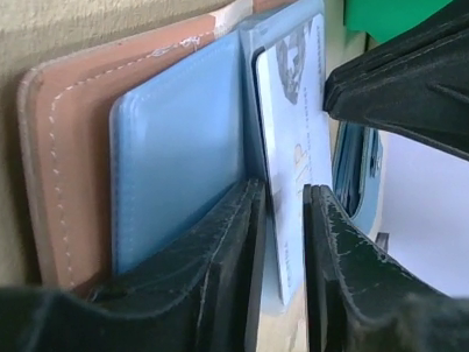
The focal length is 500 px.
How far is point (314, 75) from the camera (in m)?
0.18
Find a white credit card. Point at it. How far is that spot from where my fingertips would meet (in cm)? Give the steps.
Where the fingertips would meet: pixel (283, 191), depth ≈ 14.8 cm
White credit card: pixel (290, 63), depth ≈ 15.4 cm
Ahead = object depth - fingertip depth = 15.4 - 14.8 = 0.6 cm
Right of the fingertips ≈ 0.2 cm
Down from the fingertips ≈ -3.8 cm
Straight-line distance = √(ahead² + right² + down²) = √(0.6² + 0.2² + (-3.8)²) = 3.9 cm
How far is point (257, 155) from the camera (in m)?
0.14
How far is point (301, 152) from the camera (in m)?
0.17
